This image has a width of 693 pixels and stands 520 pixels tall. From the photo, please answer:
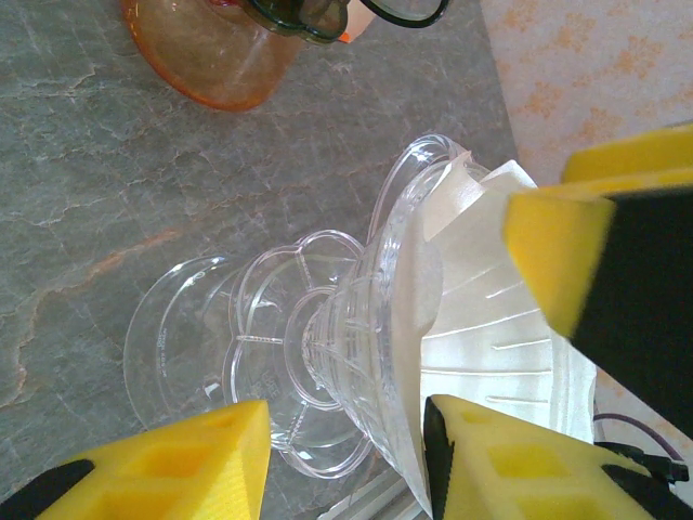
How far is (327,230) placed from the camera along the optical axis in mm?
324

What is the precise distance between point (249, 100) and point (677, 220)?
26.0 centimetres

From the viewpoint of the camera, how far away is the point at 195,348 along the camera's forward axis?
0.776 ft

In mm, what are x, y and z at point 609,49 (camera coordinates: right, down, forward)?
(369, -292, 581)

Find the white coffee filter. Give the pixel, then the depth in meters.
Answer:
[487, 325], 0.163 meters

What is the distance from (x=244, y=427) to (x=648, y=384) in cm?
8.4

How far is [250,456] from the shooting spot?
0.079m

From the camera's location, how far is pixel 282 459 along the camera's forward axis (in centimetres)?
26.1

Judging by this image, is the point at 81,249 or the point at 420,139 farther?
the point at 420,139

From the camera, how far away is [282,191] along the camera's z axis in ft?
0.988

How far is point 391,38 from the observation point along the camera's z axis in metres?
0.440

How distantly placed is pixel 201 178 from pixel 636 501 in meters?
0.252

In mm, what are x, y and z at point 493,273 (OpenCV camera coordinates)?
(57, 5, 158)

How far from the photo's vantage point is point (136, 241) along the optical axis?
0.741 ft

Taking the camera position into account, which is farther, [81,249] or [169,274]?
[169,274]

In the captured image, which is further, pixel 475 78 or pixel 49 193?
pixel 475 78

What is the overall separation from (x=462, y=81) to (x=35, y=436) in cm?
55.1

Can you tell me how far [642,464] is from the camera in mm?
322

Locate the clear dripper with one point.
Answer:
[314, 337]
